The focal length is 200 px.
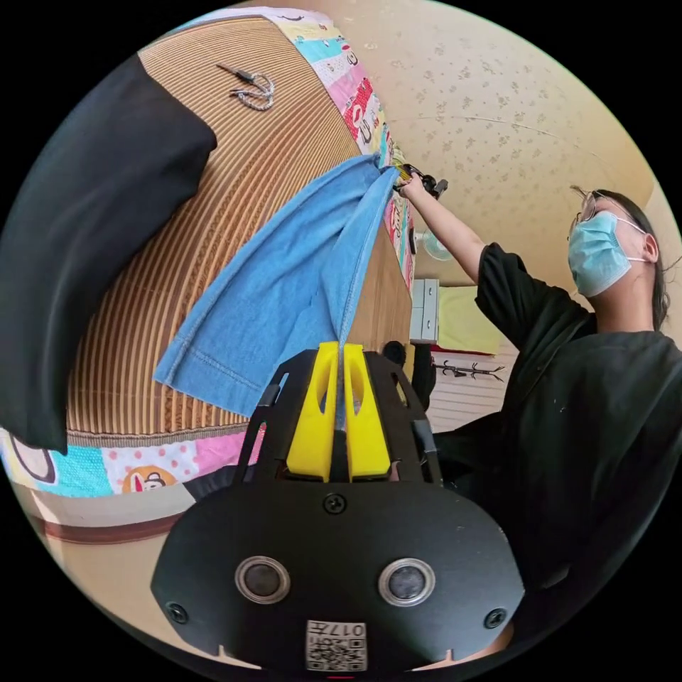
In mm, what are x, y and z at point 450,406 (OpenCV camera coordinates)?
(1655, 908, 2796)

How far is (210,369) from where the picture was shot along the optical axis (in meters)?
0.203

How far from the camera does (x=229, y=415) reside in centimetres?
23.0

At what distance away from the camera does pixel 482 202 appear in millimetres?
1213

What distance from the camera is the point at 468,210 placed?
136.2 centimetres

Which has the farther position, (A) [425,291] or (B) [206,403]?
(A) [425,291]

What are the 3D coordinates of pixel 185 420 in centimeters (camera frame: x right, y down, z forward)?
(-18.0, 8.1, 17.5)

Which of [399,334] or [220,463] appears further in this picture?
[399,334]

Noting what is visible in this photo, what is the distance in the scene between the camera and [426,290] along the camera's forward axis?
106.96 inches

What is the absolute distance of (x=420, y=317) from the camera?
8.888ft

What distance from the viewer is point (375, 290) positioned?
79.8 centimetres

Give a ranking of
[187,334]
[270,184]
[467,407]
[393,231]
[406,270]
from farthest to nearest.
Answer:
[467,407] > [406,270] > [393,231] > [270,184] > [187,334]

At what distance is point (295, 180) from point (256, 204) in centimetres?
12.2

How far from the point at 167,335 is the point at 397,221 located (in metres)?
1.354

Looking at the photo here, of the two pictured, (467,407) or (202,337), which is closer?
(202,337)

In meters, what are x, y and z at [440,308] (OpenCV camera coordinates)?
(1.453, -0.598, 2.769)

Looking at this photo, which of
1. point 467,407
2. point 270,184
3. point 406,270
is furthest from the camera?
point 467,407

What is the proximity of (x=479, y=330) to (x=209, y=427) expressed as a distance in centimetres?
320.0

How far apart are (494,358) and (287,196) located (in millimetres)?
3424

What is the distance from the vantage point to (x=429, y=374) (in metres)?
1.021

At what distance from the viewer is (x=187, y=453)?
0.172m

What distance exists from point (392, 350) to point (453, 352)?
2.355 metres

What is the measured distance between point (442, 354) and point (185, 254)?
3232 mm
